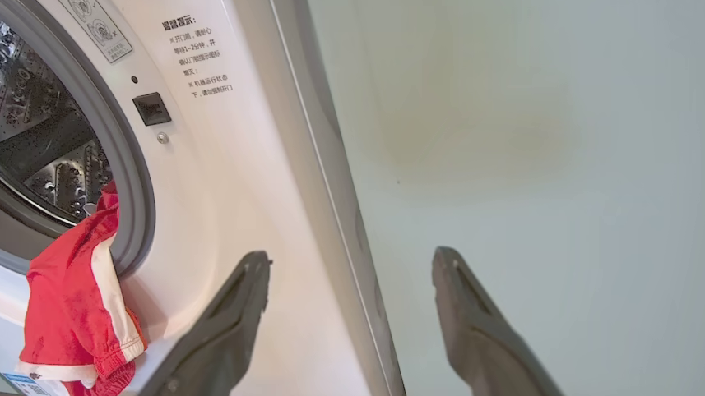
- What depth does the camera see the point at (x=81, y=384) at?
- Roughly 17.4 inches.
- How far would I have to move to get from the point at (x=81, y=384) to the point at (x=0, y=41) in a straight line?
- Roughly 19.7 inches.
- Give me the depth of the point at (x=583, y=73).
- Roughly 8.4 inches.
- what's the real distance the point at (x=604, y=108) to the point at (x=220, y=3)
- Roughly 8.7 inches.
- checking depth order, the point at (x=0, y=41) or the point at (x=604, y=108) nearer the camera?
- The point at (x=604, y=108).
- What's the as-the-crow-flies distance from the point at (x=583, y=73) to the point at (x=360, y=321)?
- Roughly 10.4 inches.
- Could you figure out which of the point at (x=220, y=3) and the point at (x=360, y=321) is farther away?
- The point at (x=360, y=321).
